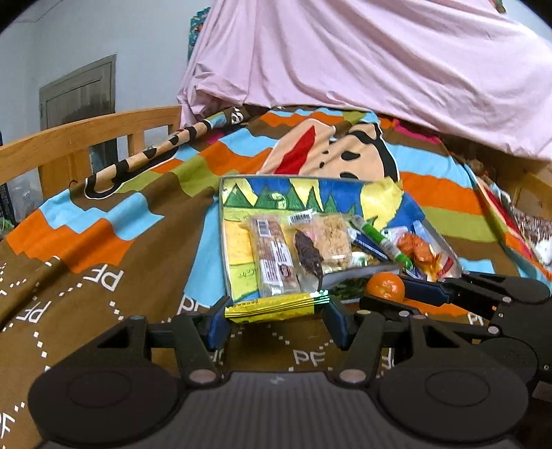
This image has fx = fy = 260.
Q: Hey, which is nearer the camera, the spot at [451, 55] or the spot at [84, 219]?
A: spot at [84, 219]
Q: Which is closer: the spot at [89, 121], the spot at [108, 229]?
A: spot at [108, 229]
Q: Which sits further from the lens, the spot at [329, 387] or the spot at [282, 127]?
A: spot at [282, 127]
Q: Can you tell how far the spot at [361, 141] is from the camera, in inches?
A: 21.2
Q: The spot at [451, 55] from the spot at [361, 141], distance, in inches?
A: 17.1
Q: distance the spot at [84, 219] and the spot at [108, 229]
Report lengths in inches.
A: 3.2
